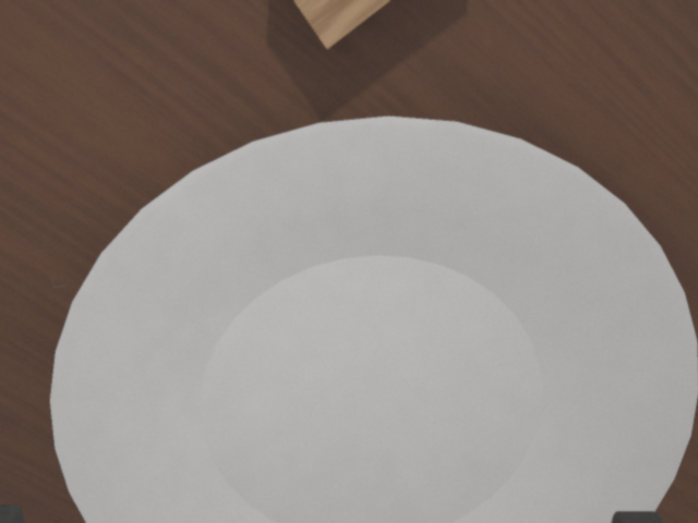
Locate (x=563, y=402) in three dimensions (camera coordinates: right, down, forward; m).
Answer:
(0.081, 0.054, 0.223)

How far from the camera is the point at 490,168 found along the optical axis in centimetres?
17.7

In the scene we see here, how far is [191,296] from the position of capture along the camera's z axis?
0.193 m

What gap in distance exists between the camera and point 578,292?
0.659ft

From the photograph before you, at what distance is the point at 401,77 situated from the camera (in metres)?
0.182

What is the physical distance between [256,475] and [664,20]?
0.701ft

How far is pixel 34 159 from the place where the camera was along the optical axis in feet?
0.600

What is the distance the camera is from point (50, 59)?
0.566ft

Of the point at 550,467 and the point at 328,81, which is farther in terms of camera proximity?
the point at 550,467

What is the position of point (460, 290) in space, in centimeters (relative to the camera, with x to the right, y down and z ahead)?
(3.9, 1.0, 20.6)

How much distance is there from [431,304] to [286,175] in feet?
0.235

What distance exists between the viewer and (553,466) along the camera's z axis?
0.233 metres

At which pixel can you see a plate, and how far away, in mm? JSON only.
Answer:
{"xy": [376, 341], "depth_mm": 211}

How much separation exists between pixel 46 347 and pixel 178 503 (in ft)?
0.261

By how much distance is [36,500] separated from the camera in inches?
9.16

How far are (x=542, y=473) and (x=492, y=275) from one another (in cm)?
9.1

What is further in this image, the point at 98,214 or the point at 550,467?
the point at 550,467
